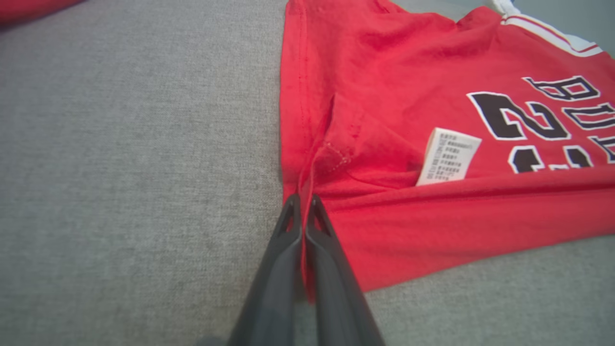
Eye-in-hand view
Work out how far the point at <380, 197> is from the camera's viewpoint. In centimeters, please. 11.3 centimeters
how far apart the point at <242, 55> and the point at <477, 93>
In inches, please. 6.7 inches
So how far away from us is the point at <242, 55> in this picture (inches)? 6.1 inches
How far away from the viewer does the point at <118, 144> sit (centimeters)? 11.0 centimeters
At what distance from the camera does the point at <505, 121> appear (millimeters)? 157 millimeters
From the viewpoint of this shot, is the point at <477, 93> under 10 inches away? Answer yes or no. yes
